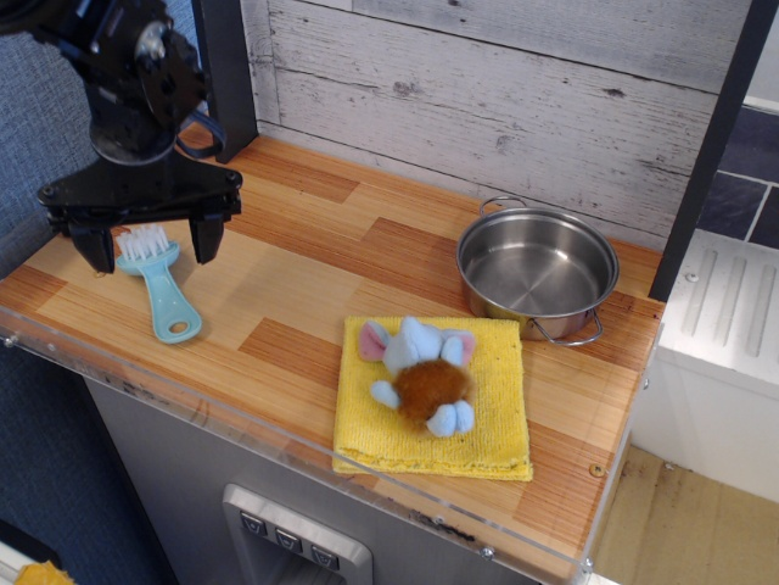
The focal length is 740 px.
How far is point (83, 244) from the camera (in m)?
0.398
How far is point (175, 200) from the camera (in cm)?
39.0
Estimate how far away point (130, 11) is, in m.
0.274
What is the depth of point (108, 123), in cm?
33.6
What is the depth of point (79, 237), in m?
0.391
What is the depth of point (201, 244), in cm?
42.6
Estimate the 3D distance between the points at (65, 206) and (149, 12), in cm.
13.5
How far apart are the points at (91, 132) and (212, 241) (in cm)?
10.0
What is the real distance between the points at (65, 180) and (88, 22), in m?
0.140
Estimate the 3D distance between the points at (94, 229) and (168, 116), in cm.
9.7
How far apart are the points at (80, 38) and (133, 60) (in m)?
0.028
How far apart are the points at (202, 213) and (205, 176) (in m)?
0.022
